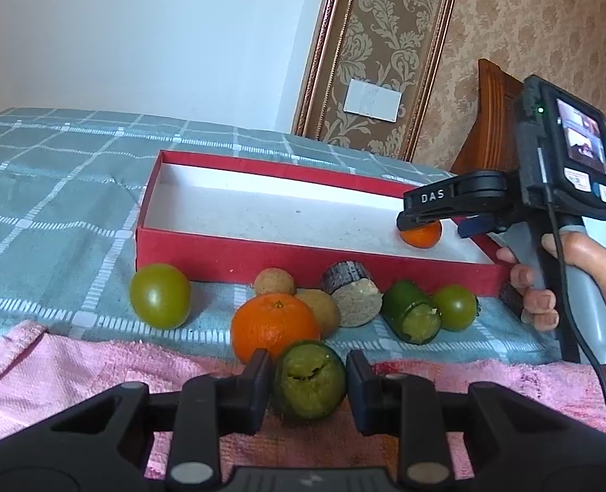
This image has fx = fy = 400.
Straight-line distance, the pink towel @ <52, 377> to the surface at <98, 147>: 412 mm.
Straight-line distance, the cut green fruit @ <312, 387> to the red box @ <192, 248>: 137 mm.
Straight-line distance, the surface at <435, 87> to the surface at <198, 398>: 1283 mm.
Straight-line distance, the surface at <483, 188> to the surface at <211, 274>: 190 mm.
Straight-line distance, the surface at <491, 328> to the surface at <147, 55>: 894 mm.
